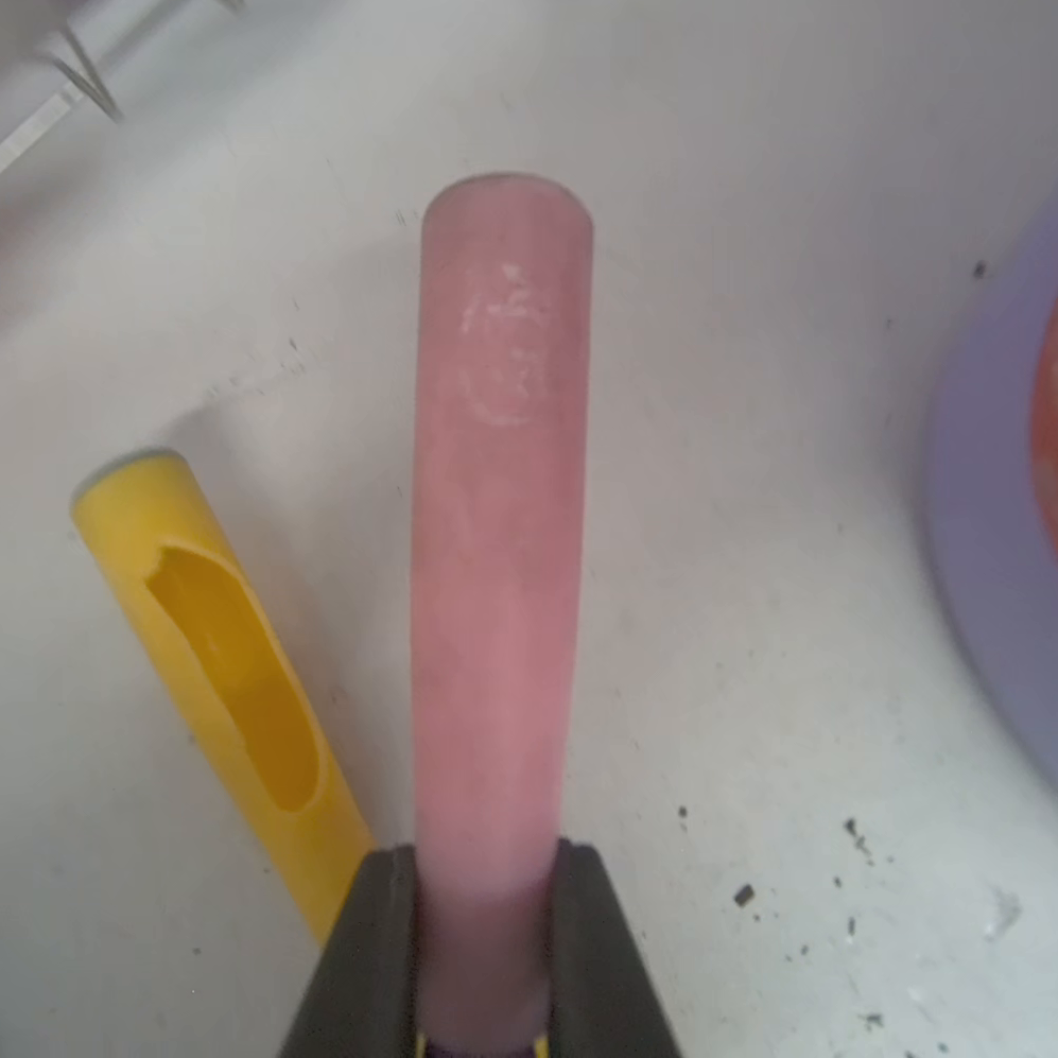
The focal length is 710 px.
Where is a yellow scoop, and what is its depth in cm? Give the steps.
Location: (225, 666)
Edges: (187, 722), (291, 665)
Span in pixels = √((291 - 187)² + (722 - 665)²) = 119 px
Real span ≈ 2.4 cm
Depth = focal length · real span / span in pixels = 710 · 2.4 / 119 = 14.3 cm
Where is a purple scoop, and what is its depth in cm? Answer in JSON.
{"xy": [501, 502], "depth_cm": 7.2}
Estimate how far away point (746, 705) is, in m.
0.144
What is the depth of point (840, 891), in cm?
13.2
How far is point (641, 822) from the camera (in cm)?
14.0
